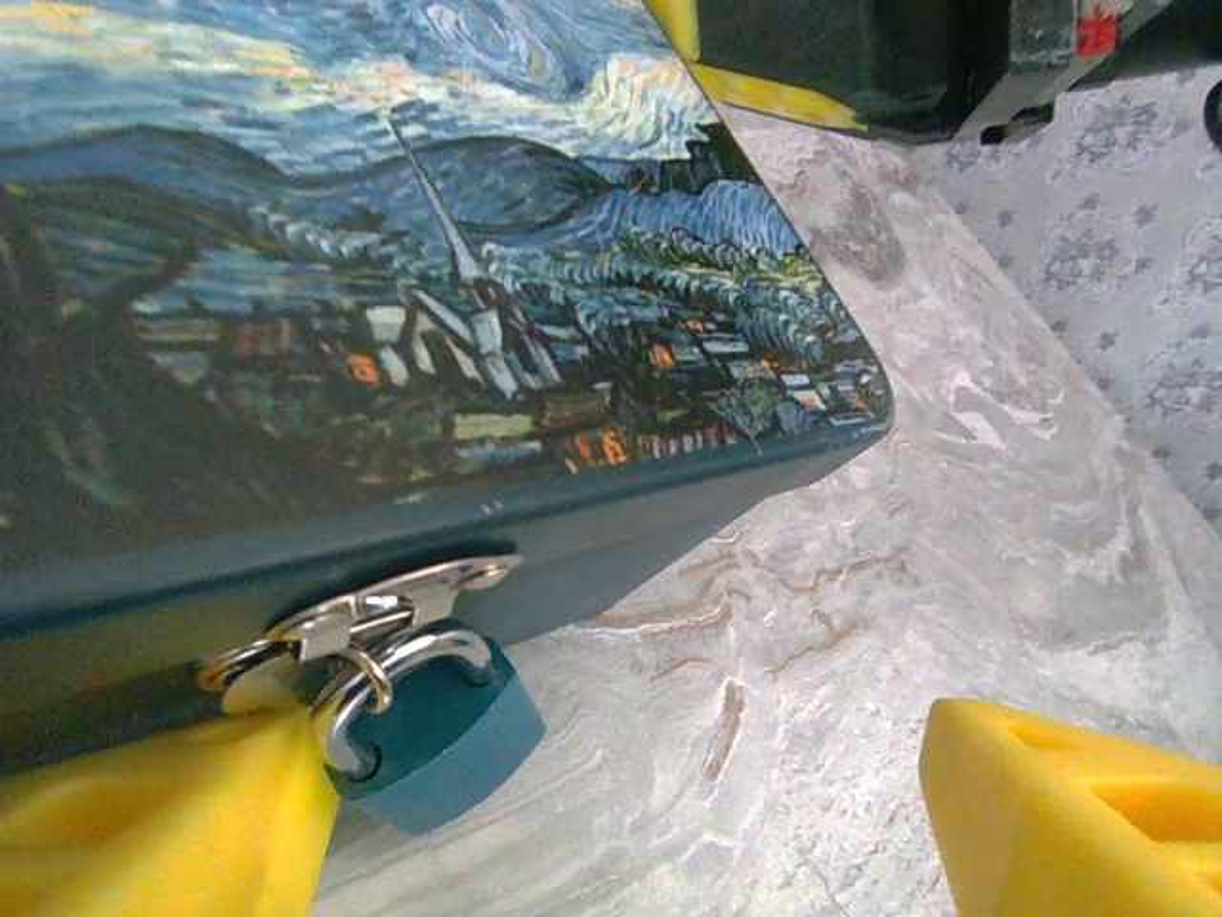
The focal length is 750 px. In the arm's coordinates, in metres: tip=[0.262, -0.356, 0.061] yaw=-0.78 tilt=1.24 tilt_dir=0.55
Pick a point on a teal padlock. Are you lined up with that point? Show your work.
Teal padlock: at (445, 734)
Going straight down, the gripper lands at: (476, 823)
Error right in the picture ≈ -0.021 m
Error up in the picture ≈ -0.001 m
Picture right, in the arm's axes = (cos(yaw), sin(yaw)) = (cos(-0.78), sin(-0.78)) = (0.711, -0.703)
Picture up, in the arm's axes = (-sin(yaw), cos(yaw)) = (0.703, 0.711)
Move = error right × picture right + error up × picture up = -0.021 × (0.711, -0.703) + (-0.001) × (0.703, 0.711) = (-0.016, 0.014) m
New position = tip + move = (0.262, -0.356) + (-0.016, 0.014) = (0.246, -0.342) m
Distance to move = √((-0.016)² + 0.014²) = 0.021 m
Lined up (within 0.02 m)? 0.021 ≥ 0.02, so no
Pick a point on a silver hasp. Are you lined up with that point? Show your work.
Silver hasp: at (365, 616)
Going straight down, the gripper lands at: (476, 823)
Error right in the picture ≈ -0.039 m
Error up in the picture ≈ 0.000 m
Picture right, in the arm's axes = (cos(yaw), sin(yaw)) = (cos(-0.78), sin(-0.78)) = (0.711, -0.703)
Picture up, in the arm's axes = (-sin(yaw), cos(yaw)) = (0.703, 0.711)
Move = error right × picture right + error up × picture up = -0.039 × (0.711, -0.703) + 0.000 × (0.703, 0.711) = (-0.028, 0.027) m
New position = tip + move = (0.262, -0.356) + (-0.028, 0.027) = (0.234, -0.329) m
Distance to move = √((-0.028)² + 0.027²) = 0.039 m
Lined up (within 0.02 m)? 0.039 ≥ 0.02, so no
